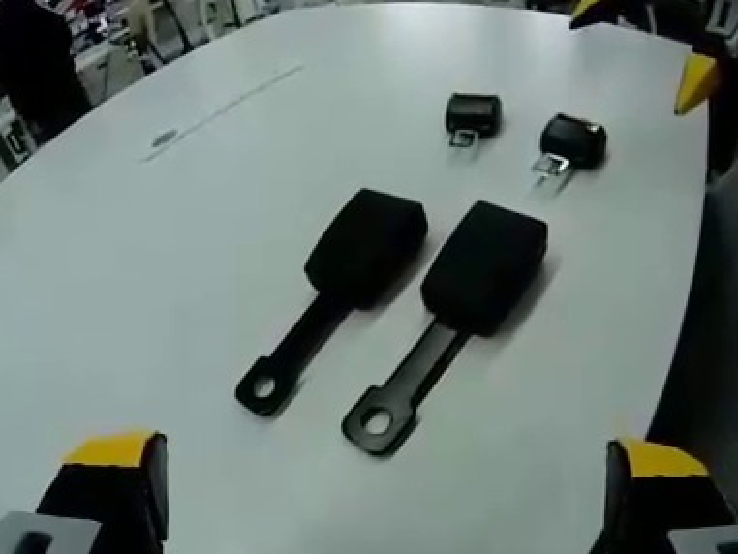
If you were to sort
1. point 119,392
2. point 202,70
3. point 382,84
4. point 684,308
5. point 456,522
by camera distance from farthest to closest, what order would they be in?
point 202,70 > point 382,84 > point 119,392 > point 684,308 > point 456,522

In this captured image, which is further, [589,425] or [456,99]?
[456,99]

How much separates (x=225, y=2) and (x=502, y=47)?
11.466 feet

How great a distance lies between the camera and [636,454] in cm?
8.3

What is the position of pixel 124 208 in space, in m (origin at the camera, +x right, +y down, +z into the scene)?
(-0.261, -0.068, 0.382)

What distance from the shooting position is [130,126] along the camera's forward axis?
55.4 centimetres

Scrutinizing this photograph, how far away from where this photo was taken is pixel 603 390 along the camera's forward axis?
7.17 inches

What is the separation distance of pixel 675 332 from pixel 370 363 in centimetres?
17.7

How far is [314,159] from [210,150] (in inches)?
5.72

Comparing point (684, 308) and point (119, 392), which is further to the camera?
point (119, 392)

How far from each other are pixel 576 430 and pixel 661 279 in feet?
0.39

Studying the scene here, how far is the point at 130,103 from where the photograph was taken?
649 millimetres

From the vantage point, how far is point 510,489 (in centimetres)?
16.3

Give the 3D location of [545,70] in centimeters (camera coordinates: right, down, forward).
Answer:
(21.8, -25.2, 43.0)

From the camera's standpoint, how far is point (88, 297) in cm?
29.9

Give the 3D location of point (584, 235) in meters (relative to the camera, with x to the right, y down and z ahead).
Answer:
(0.144, -0.026, 0.250)

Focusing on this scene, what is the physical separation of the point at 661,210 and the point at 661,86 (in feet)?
0.90

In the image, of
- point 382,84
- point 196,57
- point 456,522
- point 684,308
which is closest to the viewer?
point 456,522

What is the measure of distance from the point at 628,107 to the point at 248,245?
0.40m

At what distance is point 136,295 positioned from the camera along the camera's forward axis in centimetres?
28.9

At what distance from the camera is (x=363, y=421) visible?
7.66 inches

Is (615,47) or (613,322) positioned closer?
(613,322)

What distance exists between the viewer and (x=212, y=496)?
0.18 meters
